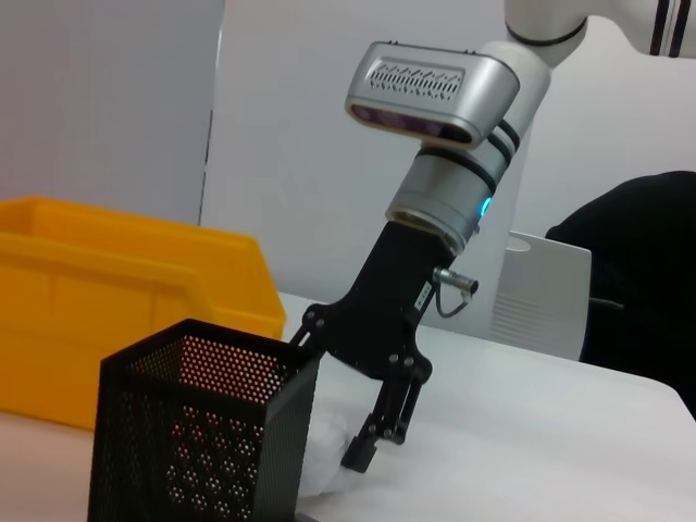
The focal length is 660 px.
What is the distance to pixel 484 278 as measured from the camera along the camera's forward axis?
2.799ft

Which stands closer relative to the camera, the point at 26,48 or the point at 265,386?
the point at 265,386

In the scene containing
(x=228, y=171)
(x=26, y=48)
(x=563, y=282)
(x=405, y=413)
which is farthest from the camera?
(x=563, y=282)

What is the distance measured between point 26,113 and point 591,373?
601mm

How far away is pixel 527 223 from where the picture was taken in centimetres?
202.8

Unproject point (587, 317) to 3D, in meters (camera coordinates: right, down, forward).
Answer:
(0.571, 0.122, 1.543)

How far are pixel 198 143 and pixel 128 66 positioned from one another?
17.8 centimetres

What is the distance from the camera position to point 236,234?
51.9cm

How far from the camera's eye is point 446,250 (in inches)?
16.37

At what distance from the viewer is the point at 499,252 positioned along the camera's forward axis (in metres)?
0.846

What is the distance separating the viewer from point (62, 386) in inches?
16.52

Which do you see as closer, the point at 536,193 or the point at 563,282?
the point at 563,282

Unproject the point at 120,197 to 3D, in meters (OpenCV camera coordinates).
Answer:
(-0.233, -0.071, 0.704)

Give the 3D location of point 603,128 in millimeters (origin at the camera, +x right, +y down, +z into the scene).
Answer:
(765, -396, 1950)

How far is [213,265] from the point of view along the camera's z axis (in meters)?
0.520

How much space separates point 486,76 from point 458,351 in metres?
0.404

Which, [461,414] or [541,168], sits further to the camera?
[541,168]

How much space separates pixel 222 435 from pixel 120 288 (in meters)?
0.171

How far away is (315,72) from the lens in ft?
2.734

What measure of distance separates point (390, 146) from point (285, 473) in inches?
23.59

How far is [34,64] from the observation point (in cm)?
54.9

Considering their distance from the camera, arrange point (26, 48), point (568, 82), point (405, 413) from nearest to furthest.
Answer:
1. point (405, 413)
2. point (26, 48)
3. point (568, 82)

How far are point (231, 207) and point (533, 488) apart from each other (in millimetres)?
558
